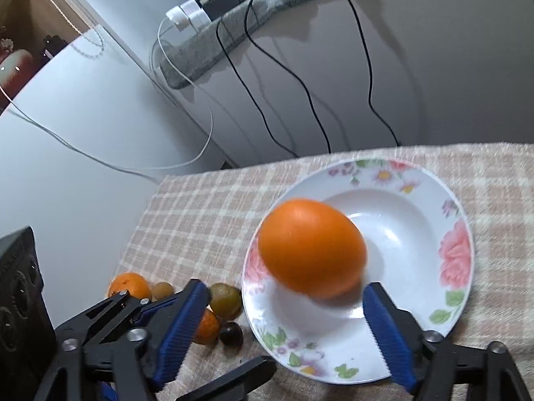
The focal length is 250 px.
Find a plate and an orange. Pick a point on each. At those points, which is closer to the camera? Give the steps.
Plate: pixel (457, 255), depth: about 13.2 cm
Orange: pixel (312, 249), depth: about 16.0 cm
Compare the depths: 13.2 < 16.0
Answer: plate
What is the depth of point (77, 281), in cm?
35.5
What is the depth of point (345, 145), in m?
0.495
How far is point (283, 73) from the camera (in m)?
0.389
